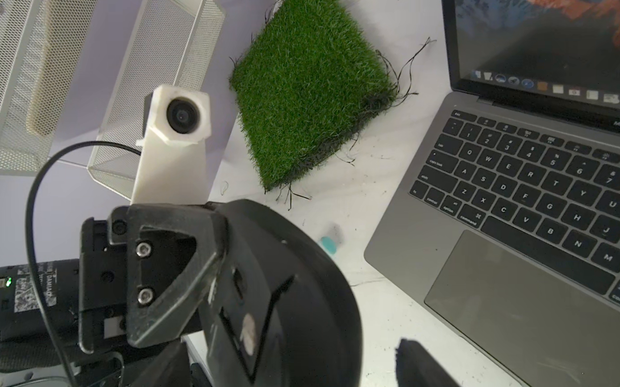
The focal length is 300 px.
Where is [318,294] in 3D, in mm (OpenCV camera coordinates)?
(2, 24, 78)

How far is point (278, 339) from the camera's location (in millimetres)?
76

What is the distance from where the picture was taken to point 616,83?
0.790 feet

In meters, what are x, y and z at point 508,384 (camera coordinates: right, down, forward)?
(0.175, 0.158, 0.284)

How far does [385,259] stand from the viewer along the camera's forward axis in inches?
14.60

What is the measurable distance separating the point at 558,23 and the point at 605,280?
188 mm

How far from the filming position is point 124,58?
49.3 cm

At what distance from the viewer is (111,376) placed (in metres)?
0.235

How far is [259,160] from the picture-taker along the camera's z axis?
0.547 metres

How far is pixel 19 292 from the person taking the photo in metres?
0.182

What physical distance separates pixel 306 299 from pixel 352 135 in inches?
15.10

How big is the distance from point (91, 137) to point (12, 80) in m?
0.209

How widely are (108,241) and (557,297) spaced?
34.0 centimetres

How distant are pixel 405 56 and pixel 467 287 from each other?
28.0 cm

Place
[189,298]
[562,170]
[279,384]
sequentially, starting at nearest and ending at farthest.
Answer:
1. [279,384]
2. [189,298]
3. [562,170]

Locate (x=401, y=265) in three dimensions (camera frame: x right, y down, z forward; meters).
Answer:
(0.104, 0.077, 0.356)

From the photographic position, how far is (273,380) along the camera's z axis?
0.075 m

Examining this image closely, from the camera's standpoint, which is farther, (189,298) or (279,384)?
(189,298)

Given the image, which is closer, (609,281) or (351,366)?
(351,366)

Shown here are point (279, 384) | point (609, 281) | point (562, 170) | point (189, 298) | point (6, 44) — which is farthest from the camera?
point (6, 44)

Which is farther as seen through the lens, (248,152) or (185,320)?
(248,152)

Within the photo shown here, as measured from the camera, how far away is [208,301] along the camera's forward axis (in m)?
0.122
